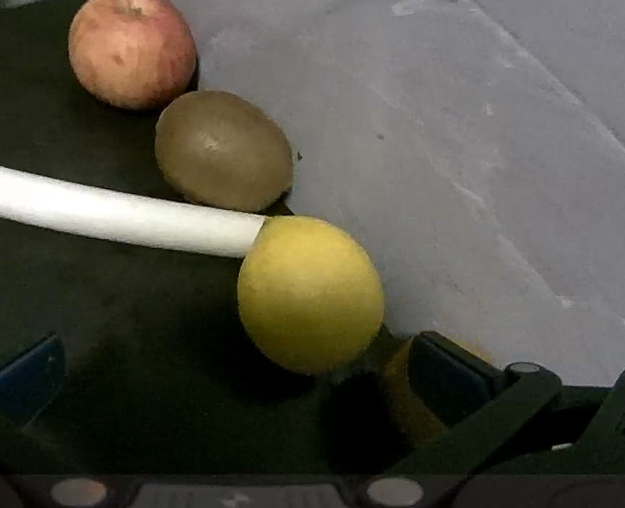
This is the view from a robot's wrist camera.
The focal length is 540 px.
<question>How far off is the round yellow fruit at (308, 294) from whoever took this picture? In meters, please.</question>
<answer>Approximately 0.189 m</answer>
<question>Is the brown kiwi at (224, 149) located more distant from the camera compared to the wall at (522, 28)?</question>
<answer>Yes</answer>
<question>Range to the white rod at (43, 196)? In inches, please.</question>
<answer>Approximately 7.8 in</answer>
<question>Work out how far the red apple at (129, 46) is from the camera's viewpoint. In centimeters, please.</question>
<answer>Approximately 22.6 cm</answer>
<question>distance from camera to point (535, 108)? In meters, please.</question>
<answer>Approximately 0.157 m</answer>
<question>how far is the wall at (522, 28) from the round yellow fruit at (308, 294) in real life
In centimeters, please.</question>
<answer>Approximately 11.4 cm</answer>
